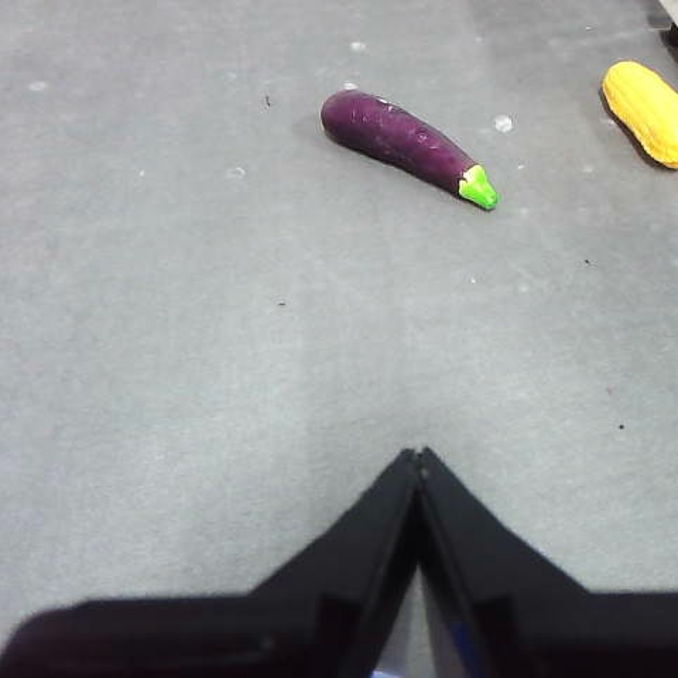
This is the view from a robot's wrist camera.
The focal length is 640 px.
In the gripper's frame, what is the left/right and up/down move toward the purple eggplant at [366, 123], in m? left: 0.040, up: 0.054
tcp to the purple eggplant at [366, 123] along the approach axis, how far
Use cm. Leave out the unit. 43.0
